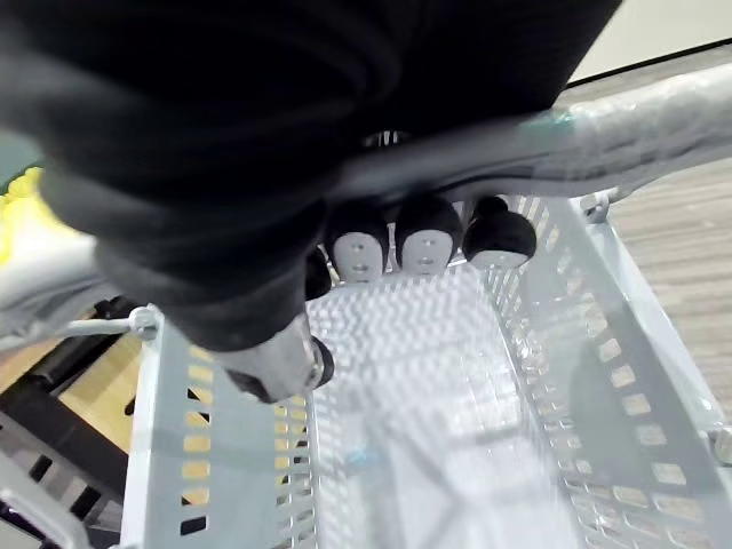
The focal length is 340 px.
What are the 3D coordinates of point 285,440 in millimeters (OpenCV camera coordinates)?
(-64, 139, 311)

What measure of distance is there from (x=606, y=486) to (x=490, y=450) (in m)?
0.11

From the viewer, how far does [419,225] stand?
0.08 meters

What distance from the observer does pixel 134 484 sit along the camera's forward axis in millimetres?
179

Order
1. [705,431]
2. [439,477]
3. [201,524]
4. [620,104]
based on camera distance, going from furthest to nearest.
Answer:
[439,477] → [201,524] → [705,431] → [620,104]

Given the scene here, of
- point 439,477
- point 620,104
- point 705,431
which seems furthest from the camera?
point 439,477

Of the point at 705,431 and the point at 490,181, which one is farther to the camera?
the point at 705,431

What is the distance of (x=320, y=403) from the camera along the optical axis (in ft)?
1.25

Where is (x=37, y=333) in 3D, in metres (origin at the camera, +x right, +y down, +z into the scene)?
(-0.089, 0.013, 0.096)

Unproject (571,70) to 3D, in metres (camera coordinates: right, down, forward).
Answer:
(0.042, -0.042, 0.067)

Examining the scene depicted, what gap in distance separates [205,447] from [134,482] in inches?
1.88

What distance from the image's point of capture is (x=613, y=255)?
6.83 inches

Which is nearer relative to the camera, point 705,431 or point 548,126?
point 548,126

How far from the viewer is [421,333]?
0.39 m

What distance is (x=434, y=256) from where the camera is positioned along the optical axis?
0.09 meters

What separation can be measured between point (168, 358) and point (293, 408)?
15.3 centimetres

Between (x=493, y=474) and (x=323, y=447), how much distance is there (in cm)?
16.7

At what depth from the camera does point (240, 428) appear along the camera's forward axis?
261mm

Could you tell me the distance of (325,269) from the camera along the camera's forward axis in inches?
4.20

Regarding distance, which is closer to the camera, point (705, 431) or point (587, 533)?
point (705, 431)

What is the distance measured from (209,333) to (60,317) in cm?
5.4

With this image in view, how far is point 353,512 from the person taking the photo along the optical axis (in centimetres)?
33.1

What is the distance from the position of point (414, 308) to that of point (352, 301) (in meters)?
0.08
